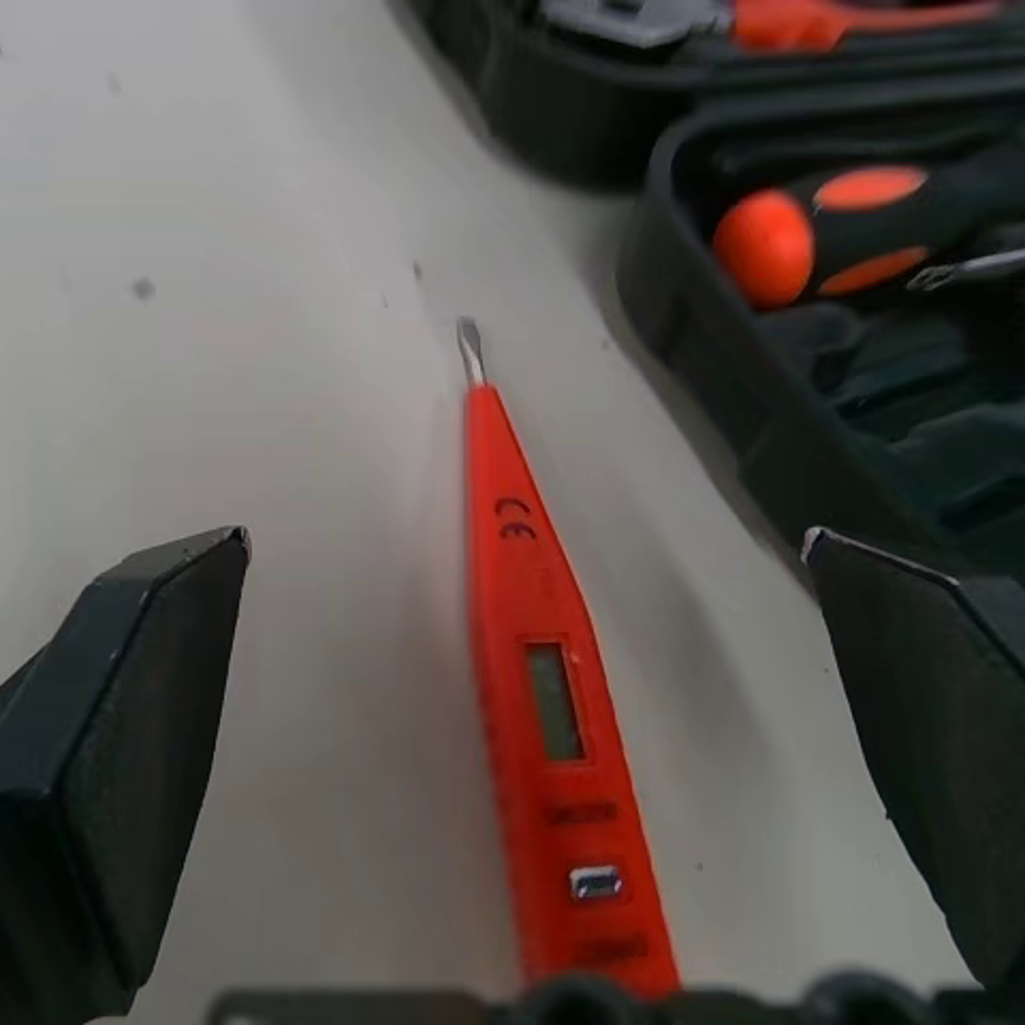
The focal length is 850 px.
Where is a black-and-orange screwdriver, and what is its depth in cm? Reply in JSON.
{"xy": [836, 233], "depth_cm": 16.7}
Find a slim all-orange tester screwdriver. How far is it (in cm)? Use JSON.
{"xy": [584, 887], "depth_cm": 10.4}
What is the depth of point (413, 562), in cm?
12.9
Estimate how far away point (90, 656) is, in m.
0.07
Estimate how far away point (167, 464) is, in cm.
13.2
